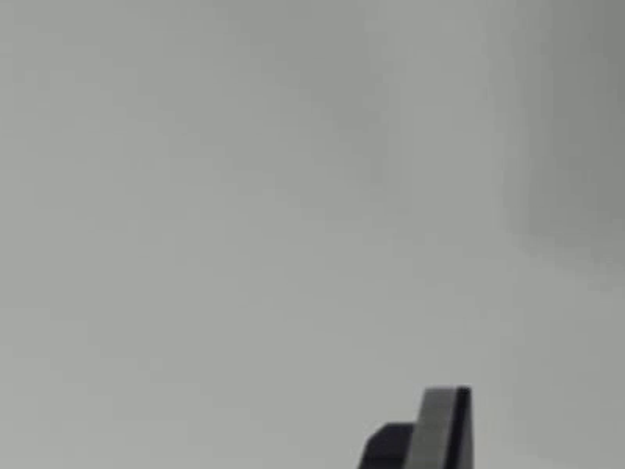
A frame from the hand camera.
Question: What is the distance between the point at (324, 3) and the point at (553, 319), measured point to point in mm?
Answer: Close to 65 millimeters.

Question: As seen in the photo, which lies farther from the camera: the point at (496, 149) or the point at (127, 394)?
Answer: The point at (127, 394) is further.

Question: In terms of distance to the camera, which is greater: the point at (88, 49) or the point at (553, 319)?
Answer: The farther one is the point at (88, 49).

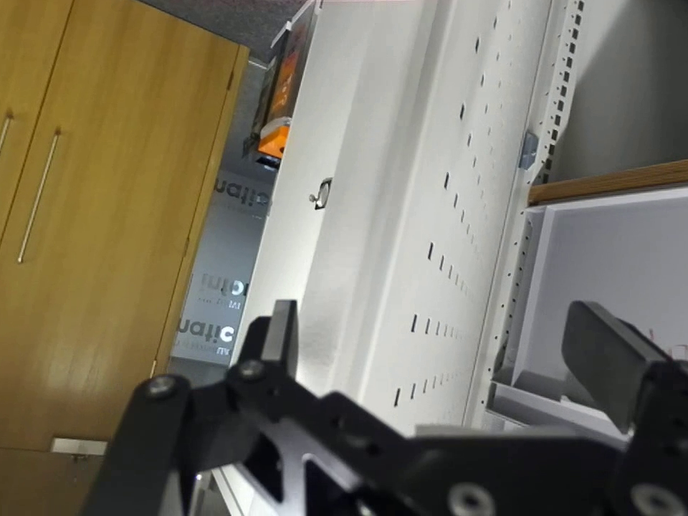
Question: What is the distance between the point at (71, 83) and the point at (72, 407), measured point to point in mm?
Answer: Close to 1662 millimeters.

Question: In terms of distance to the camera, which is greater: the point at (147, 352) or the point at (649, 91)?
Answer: The farther one is the point at (147, 352).

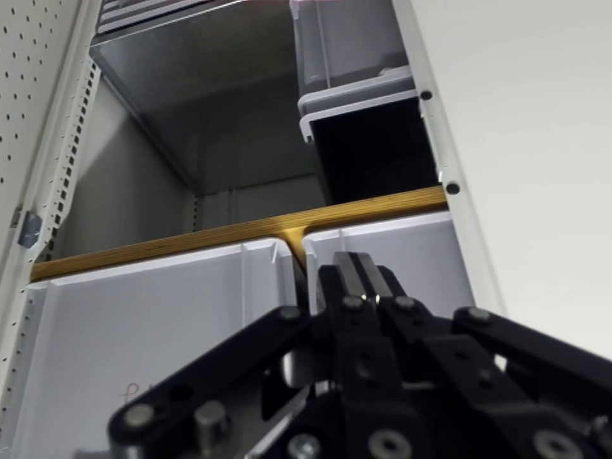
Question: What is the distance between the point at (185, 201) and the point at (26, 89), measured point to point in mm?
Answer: Close to 642 millimeters.

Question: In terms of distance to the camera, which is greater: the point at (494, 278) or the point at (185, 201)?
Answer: The farther one is the point at (185, 201).

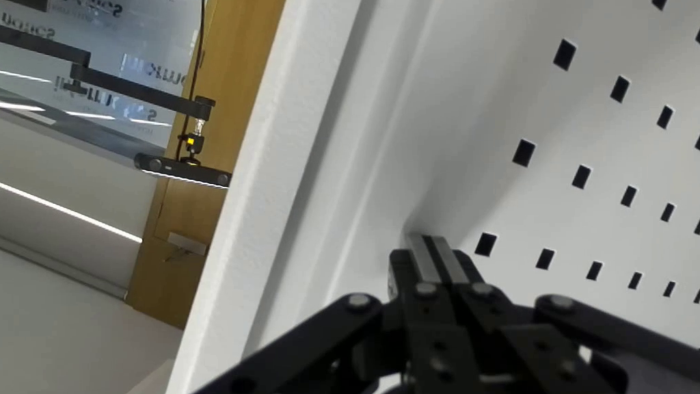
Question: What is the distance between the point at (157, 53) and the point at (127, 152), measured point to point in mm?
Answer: Close to 733 millimeters.

